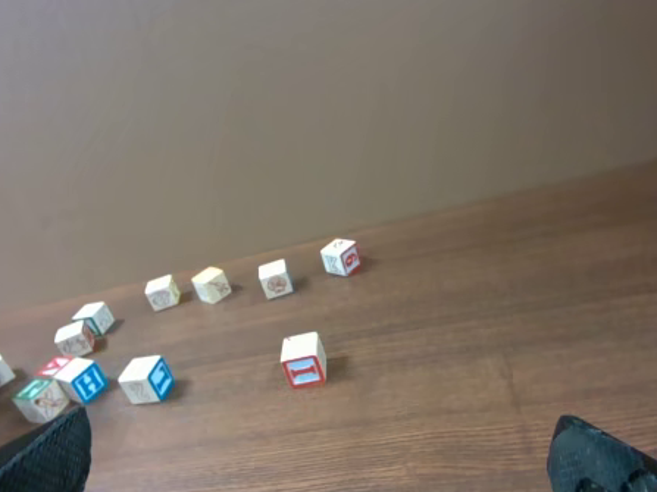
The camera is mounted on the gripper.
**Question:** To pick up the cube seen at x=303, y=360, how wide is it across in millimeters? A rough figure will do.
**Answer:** About 34 mm.

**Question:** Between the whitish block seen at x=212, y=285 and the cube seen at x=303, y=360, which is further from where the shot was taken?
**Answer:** The whitish block.

